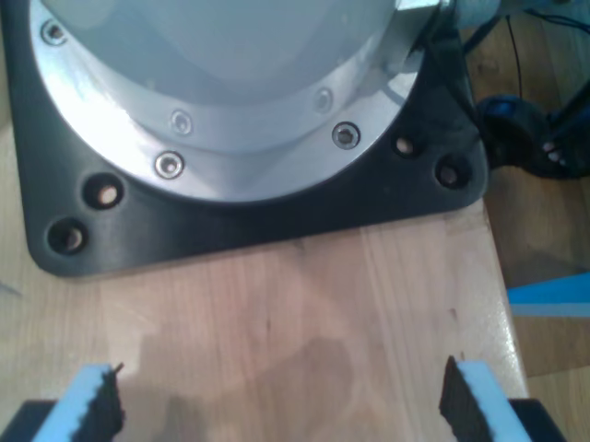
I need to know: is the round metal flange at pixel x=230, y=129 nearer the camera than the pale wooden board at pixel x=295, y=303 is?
Yes.
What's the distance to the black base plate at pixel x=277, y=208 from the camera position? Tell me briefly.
Looks like 18.2 cm.
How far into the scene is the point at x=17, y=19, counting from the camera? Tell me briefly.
Roughly 18.3 cm from the viewpoint.
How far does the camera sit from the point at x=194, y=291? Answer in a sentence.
I'd estimate 18.0 cm.
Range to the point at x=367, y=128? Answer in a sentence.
Its depth is about 17.3 cm.
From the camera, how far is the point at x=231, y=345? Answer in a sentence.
The camera is 17.9 cm from the point at x=231, y=345.
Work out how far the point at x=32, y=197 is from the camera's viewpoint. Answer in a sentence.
It's roughly 17.6 cm from the lens.
